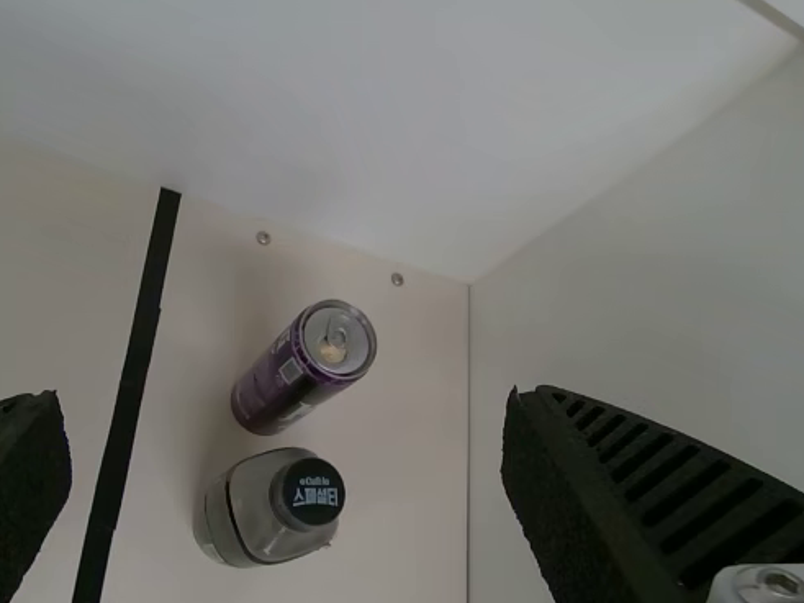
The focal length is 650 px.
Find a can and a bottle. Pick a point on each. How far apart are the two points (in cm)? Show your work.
Can: at (325, 351), depth ~ 40.3 cm
Bottle: at (271, 510), depth ~ 35.9 cm
Difference in the image plane ~ 9.4 cm
Depth difference = 40.3 - 35.9 = 4.4 cm
Distance = sqrt(difference in the image plane**2 + depth difference**2) = sqrt(9.4**2 + 4.4**2) = 10.4 cm
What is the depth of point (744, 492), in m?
0.08
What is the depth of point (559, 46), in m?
0.41
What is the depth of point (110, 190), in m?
0.54
